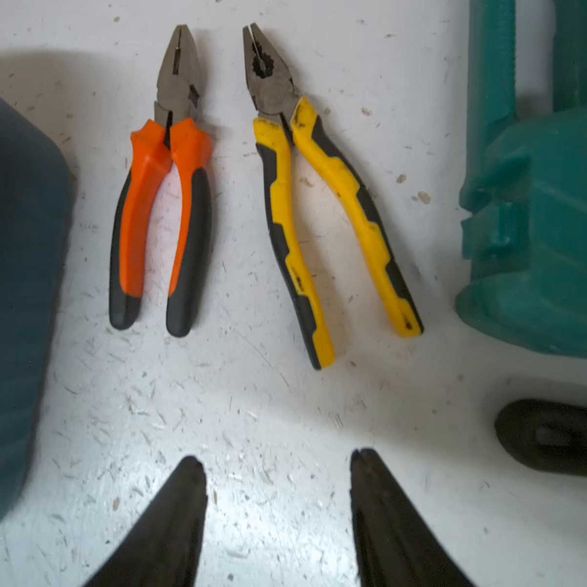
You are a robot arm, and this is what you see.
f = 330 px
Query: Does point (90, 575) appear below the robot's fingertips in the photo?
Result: yes
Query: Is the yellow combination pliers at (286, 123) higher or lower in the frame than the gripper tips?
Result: higher
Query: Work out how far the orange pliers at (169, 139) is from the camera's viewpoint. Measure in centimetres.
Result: approx. 18.5 centimetres
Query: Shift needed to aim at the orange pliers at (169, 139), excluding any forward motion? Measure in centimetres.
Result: 6.4 centimetres left, 7.5 centimetres up
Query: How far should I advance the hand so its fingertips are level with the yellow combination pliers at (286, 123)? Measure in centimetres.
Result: approx. 13.2 centimetres
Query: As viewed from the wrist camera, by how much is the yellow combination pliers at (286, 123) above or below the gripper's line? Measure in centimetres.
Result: 8.3 centimetres up
